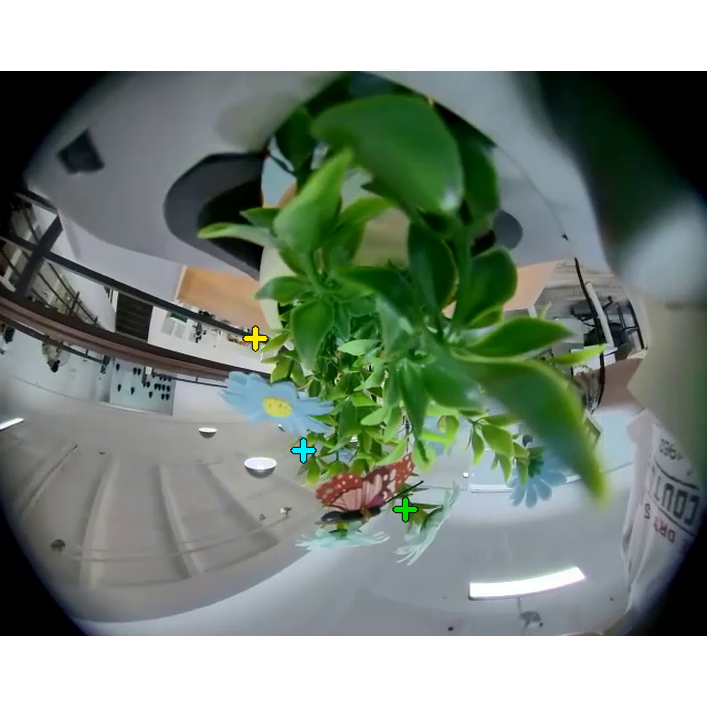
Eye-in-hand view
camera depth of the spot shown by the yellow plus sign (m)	0.8
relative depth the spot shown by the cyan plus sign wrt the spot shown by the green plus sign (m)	4.0
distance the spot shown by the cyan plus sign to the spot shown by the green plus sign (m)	5.0
